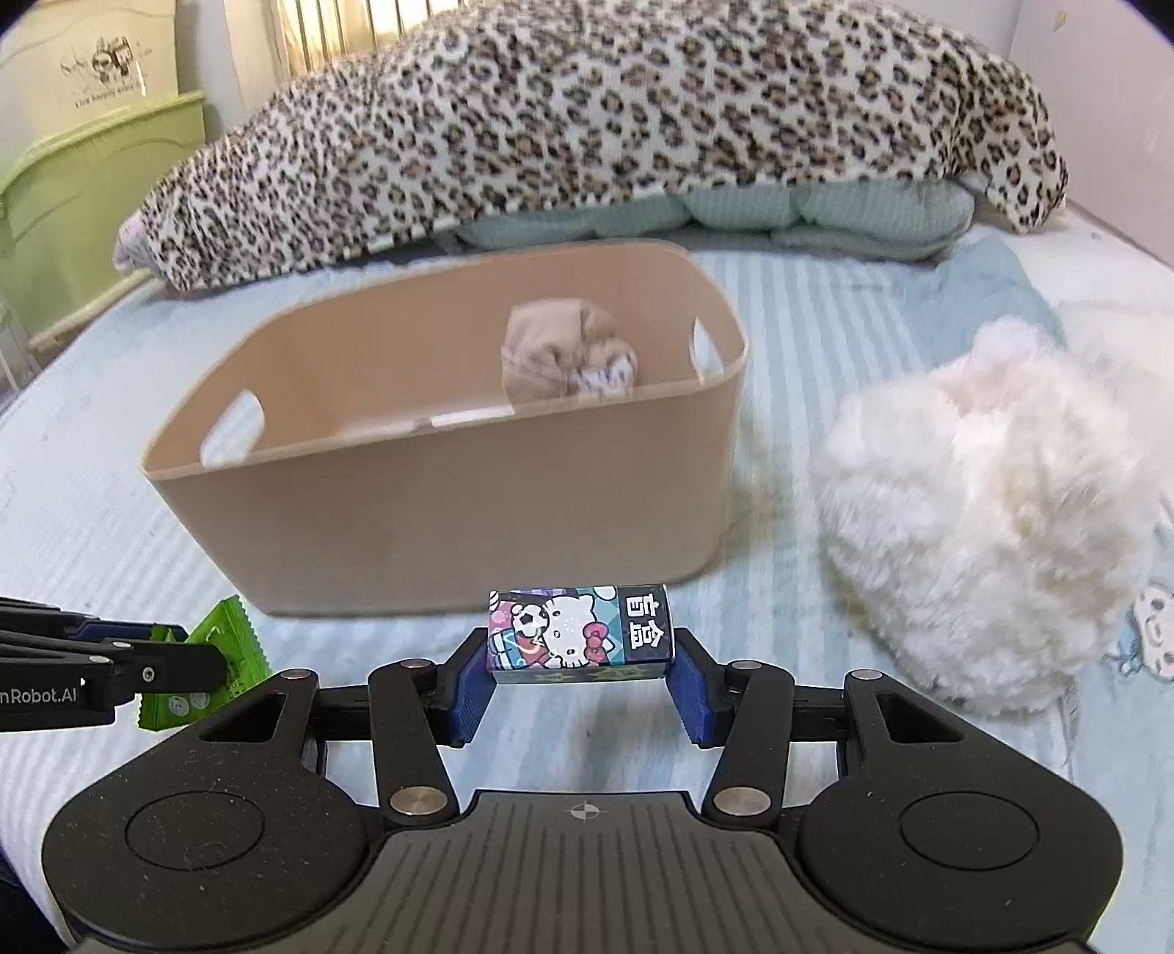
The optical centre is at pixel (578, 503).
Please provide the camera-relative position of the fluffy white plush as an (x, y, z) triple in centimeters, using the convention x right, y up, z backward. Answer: (15.1, 0.6, -16.3)
